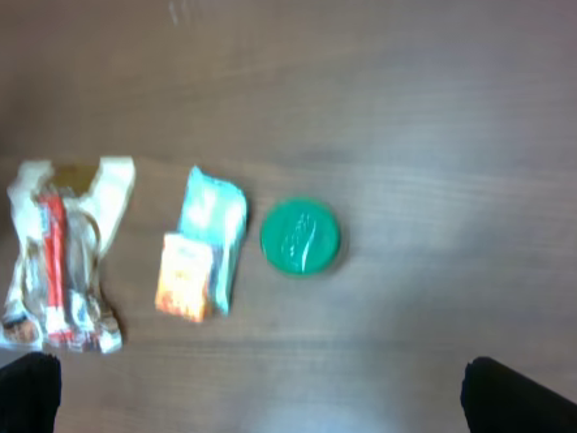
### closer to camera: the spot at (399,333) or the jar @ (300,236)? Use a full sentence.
The spot at (399,333) and the jar @ (300,236) differ in depth, and the closer of them is the jar @ (300,236).

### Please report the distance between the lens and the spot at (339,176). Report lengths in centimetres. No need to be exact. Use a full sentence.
The z-distance from the camera to the spot at (339,176) is 42 cm.

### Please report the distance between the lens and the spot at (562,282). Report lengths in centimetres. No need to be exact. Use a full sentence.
From where the picture was taken, the spot at (562,282) is about 37 cm away.

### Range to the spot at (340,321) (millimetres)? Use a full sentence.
From where the picture was taken, the spot at (340,321) is about 408 mm away.

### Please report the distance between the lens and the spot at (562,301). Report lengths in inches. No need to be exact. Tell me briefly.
The depth of the spot at (562,301) is 14 in.

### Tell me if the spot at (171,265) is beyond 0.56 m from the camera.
No

